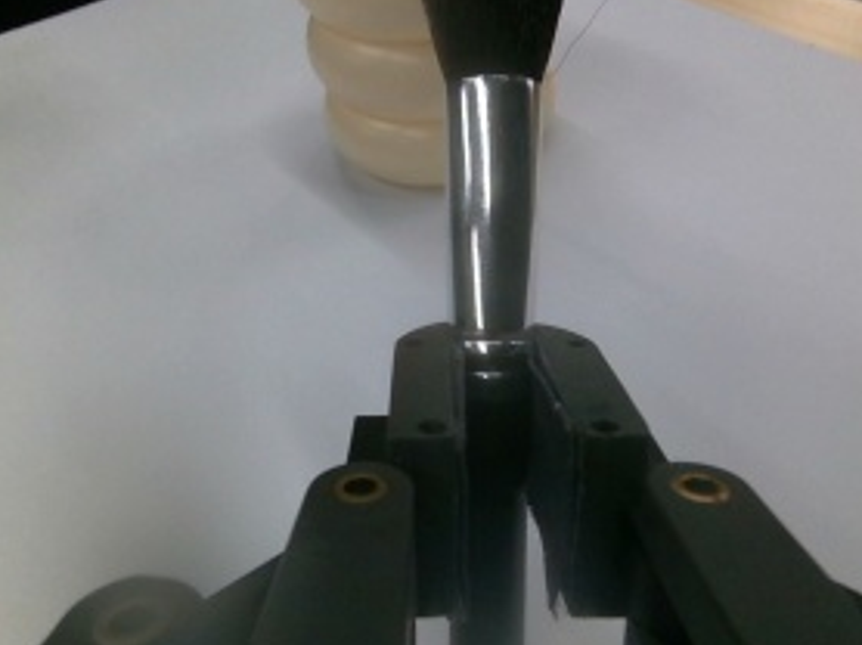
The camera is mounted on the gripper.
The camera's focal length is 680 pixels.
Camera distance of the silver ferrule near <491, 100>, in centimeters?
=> 7.8
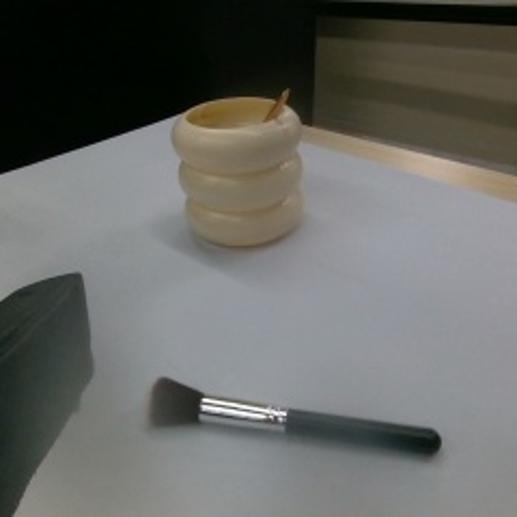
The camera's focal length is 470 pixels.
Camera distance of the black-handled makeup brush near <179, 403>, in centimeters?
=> 24.6
